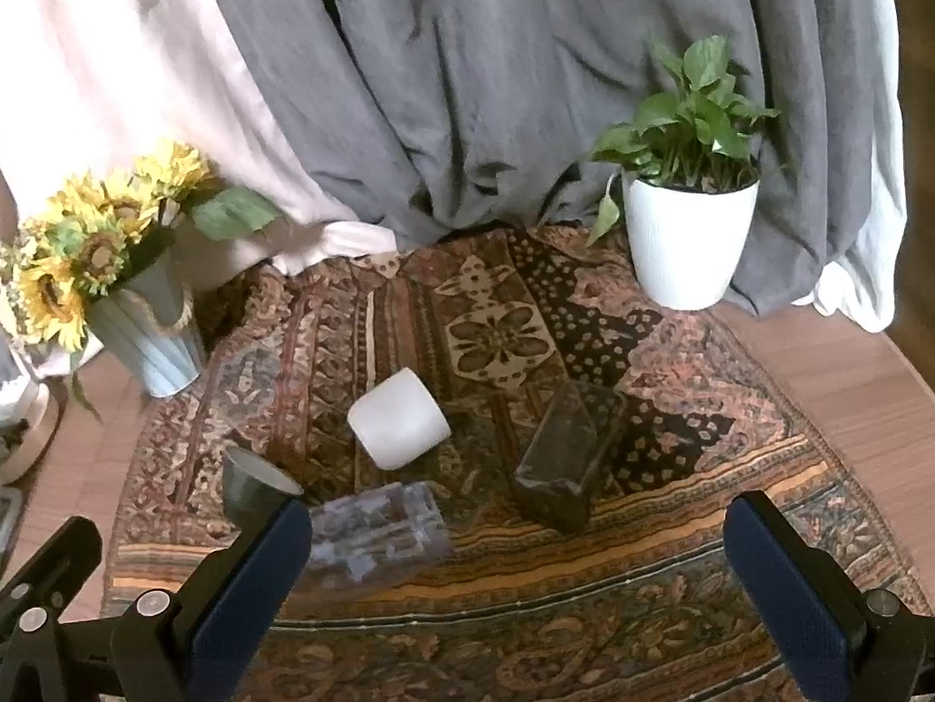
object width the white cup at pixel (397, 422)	66 mm.
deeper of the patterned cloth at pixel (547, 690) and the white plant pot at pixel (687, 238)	The white plant pot.
